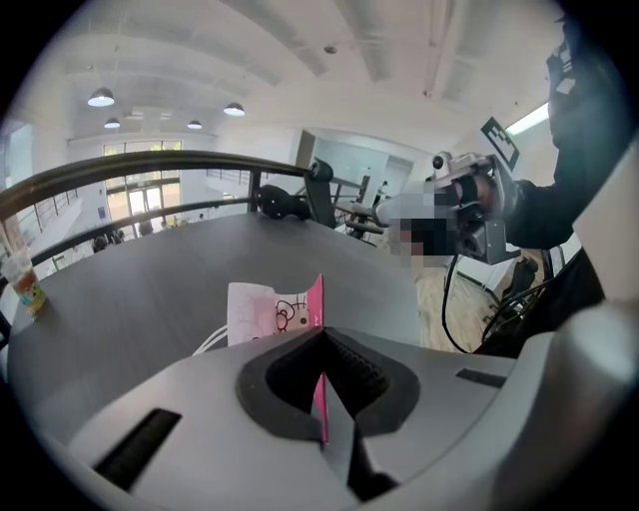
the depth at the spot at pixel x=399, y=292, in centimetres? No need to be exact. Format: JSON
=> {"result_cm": 41}
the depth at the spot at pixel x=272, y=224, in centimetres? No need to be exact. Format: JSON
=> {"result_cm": 64}
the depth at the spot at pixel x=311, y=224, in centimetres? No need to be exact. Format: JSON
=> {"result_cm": 76}
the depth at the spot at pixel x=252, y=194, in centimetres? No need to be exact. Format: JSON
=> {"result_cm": 78}
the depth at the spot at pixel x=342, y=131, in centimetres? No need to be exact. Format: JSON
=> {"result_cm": 331}
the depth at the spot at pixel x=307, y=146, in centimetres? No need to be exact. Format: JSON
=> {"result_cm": 463}
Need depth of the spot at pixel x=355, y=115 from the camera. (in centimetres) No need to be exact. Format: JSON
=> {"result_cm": 296}
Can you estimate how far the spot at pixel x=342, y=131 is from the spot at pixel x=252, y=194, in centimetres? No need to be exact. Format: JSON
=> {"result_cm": 395}
